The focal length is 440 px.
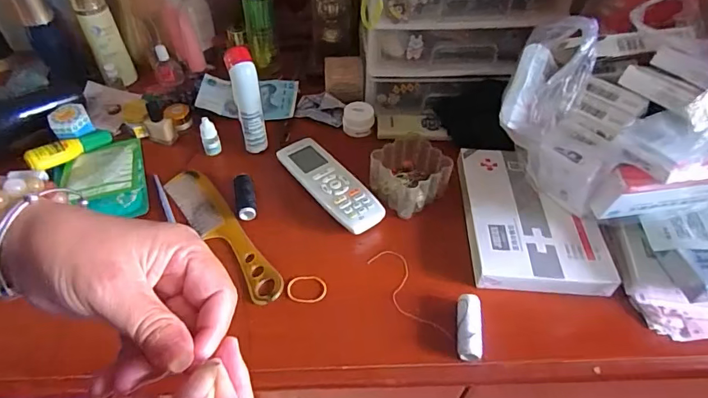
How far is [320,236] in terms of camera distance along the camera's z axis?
48.2cm

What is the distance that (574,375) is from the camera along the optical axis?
0.41 meters

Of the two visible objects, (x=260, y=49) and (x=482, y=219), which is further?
(x=260, y=49)

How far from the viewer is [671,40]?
0.39m

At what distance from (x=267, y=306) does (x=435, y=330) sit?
158 mm

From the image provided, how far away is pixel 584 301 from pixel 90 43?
0.68 metres

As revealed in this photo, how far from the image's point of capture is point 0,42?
2.199 ft

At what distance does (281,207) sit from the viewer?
1.679 feet

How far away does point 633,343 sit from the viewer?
1.363ft

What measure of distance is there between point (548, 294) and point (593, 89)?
0.20 meters

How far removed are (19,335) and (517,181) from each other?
0.54 meters

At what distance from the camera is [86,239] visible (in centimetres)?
21.0

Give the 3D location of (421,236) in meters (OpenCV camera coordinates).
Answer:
(0.073, 0.040, 0.487)

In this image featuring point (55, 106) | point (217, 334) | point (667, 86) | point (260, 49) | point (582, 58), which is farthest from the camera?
point (260, 49)

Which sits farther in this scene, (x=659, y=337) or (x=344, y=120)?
(x=344, y=120)

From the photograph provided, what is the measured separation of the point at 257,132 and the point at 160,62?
0.23 meters

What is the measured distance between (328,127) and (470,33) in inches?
8.35

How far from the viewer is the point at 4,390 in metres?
0.37

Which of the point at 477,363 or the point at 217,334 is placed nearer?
the point at 217,334

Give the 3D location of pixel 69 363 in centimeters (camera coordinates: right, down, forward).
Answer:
(-26.7, 15.4, 40.6)

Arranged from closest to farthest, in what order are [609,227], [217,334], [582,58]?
[217,334] < [582,58] < [609,227]

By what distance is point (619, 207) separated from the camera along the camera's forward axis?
42.2 cm

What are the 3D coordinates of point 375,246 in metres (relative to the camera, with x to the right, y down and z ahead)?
(0.022, 0.051, 0.473)
